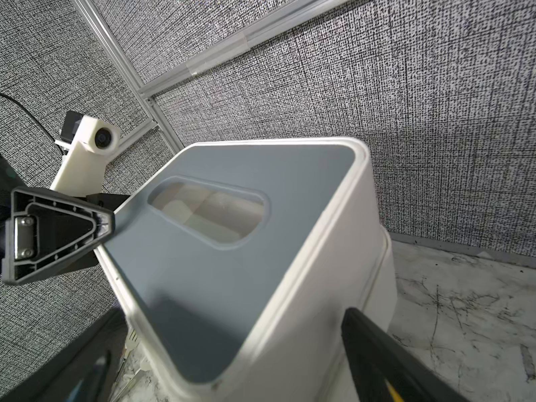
> Are my fingertips within 1.8 centimeters of the grey slotted lid at column 234, row 243? Yes or no?
No.
